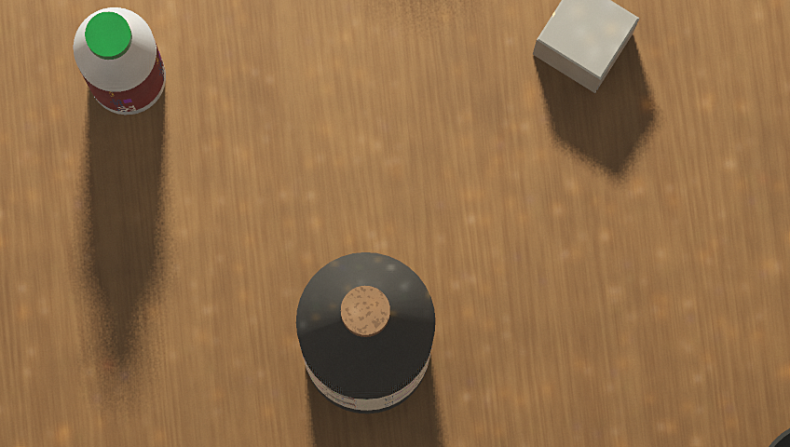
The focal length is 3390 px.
The bottle seen at 365,331 sits 2.06 m from the camera.
The distance between the lens and the point at 239,226 is 2.38 m.
The depth of the point at 576,72 is 2.36 m.
From the viewpoint of this photo, the block seen at 585,39 is 2.33 m away.
From where the picture was taken, the point at 295,303 is about 2.37 m away.
The block seen at 585,39 and the bottle seen at 365,331 are 0.37 m apart.
